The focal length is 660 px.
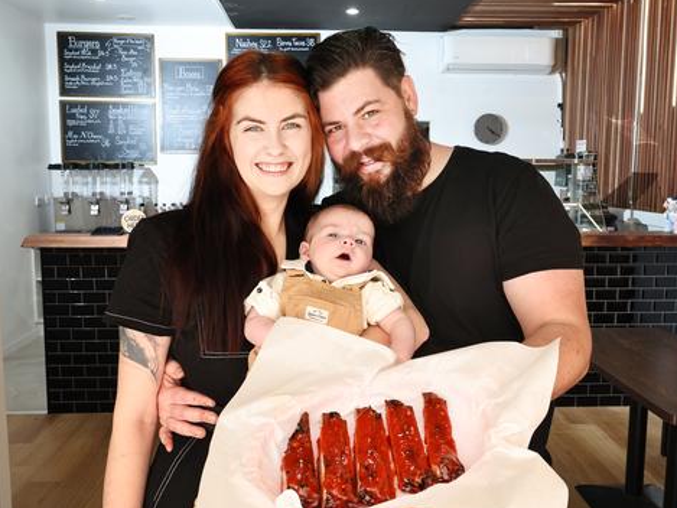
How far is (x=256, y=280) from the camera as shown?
1469 millimetres

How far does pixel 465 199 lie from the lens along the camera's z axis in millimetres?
1502

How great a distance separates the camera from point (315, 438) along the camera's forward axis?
1.06 metres

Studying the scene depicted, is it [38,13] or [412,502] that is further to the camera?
[38,13]

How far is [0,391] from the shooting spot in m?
2.89

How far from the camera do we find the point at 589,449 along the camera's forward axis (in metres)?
3.81

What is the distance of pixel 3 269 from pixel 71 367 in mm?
1750

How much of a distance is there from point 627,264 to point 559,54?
295 cm

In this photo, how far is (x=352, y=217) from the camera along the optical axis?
1.52 metres

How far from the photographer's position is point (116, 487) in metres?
1.43

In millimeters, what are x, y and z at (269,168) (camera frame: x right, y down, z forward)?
(-152, -189, 1454)

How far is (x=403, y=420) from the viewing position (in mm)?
1027

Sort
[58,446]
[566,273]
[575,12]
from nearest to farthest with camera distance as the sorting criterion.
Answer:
[566,273]
[58,446]
[575,12]

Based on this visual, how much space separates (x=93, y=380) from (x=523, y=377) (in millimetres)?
3911

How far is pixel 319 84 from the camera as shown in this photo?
1.55 m

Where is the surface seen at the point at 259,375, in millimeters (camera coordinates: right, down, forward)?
(-131, 202, 1093)

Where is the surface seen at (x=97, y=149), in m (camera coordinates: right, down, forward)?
(-2.37, -1.03, 6.53)

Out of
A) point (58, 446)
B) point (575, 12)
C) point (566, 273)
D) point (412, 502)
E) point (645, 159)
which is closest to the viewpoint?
point (412, 502)

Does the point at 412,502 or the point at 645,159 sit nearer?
the point at 412,502

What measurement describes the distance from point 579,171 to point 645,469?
2849 millimetres

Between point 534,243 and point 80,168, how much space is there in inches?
206

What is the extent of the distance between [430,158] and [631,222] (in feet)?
12.2

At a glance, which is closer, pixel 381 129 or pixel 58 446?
pixel 381 129
